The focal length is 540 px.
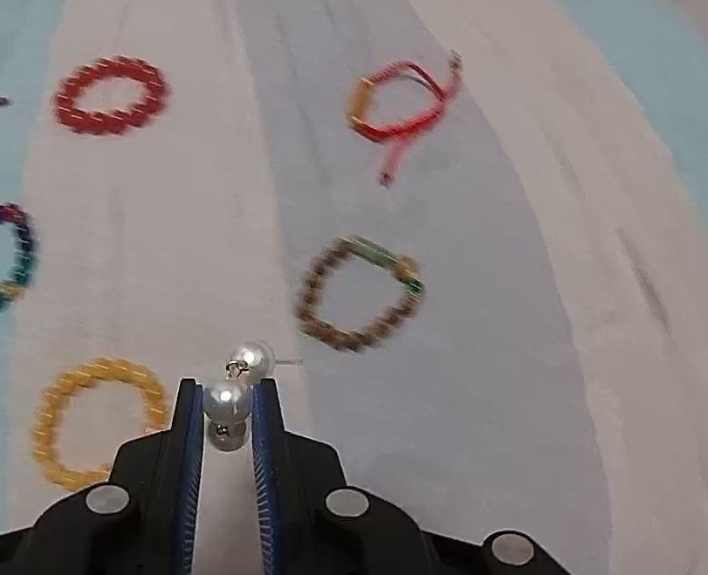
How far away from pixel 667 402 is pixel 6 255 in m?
0.382

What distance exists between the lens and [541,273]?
28.9 centimetres

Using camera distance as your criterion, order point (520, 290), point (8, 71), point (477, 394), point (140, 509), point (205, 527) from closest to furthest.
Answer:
point (140, 509) < point (205, 527) < point (477, 394) < point (520, 290) < point (8, 71)

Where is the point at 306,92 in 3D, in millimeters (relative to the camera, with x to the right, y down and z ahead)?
(-27, -124, 327)

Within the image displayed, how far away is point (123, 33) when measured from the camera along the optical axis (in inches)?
13.62

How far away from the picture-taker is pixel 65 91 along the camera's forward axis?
12.18 inches

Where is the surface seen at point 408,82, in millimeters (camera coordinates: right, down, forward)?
(40, -134, 339)

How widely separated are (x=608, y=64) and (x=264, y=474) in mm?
429

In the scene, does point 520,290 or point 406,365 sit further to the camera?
point 520,290

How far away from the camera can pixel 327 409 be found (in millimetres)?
245

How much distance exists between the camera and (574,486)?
24.2cm

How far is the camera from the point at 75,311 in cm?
24.7

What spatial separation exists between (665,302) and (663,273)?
0.019m

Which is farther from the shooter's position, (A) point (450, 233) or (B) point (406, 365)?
(A) point (450, 233)

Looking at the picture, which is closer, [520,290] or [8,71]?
[520,290]

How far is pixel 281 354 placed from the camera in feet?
0.830

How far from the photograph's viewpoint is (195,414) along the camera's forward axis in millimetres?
105

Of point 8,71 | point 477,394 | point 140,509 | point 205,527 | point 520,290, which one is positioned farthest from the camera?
point 8,71

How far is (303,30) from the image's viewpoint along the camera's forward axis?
0.358m

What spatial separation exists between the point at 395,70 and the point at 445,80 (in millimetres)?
36

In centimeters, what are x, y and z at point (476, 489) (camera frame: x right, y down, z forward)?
(6.1, 9.4, 23.8)

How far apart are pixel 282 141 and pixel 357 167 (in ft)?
0.154

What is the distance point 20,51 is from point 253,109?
208 mm
